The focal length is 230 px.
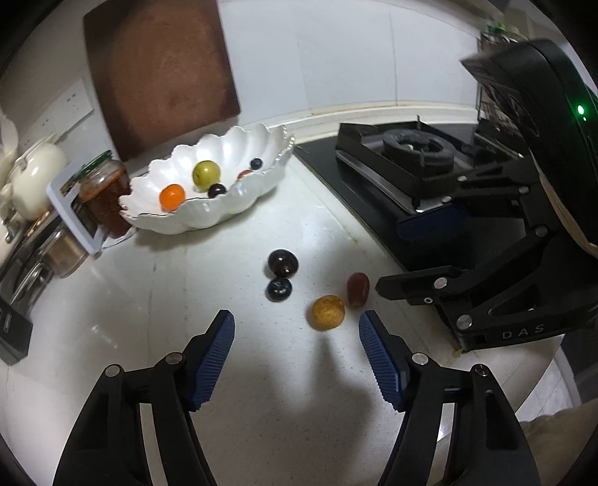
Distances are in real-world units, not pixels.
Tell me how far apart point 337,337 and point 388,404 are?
0.219 feet

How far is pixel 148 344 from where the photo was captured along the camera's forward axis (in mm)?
183

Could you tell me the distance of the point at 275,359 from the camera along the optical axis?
16.3 centimetres

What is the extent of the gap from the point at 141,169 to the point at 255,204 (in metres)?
0.321

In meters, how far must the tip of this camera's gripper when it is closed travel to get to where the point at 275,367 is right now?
0.061

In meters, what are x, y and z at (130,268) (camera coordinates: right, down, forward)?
(-0.235, 0.022, 0.265)

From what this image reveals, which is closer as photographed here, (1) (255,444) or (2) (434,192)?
(1) (255,444)

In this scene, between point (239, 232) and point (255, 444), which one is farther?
point (239, 232)

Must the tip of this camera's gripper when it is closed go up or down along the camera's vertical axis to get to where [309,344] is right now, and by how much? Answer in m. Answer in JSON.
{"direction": "down", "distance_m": 0.036}

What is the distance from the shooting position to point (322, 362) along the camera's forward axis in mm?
157

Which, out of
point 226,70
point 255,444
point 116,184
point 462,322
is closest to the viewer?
point 462,322

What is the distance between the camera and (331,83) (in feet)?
1.347

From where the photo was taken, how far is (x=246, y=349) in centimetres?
17.2

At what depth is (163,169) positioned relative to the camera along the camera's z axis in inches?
14.27

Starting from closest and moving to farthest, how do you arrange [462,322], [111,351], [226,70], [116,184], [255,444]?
[462,322]
[255,444]
[111,351]
[116,184]
[226,70]

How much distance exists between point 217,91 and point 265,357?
17.01 inches

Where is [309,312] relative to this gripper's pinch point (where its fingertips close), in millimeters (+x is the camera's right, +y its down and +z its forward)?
(11, 15, 57)

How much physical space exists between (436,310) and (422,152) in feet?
0.596

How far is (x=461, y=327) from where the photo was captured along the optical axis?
0.072m

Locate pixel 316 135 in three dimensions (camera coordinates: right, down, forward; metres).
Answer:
(0.046, -0.268, 0.474)

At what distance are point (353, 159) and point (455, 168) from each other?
0.566ft

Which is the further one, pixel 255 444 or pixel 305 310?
pixel 305 310

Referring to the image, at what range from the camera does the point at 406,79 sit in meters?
0.431

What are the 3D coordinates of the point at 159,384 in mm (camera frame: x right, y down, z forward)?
(-45, 43, 57)

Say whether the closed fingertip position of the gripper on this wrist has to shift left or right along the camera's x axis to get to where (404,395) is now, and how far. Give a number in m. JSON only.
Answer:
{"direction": "right", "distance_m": 0.036}

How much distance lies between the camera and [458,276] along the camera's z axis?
0.310 feet

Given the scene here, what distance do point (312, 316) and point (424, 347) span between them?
0.314ft
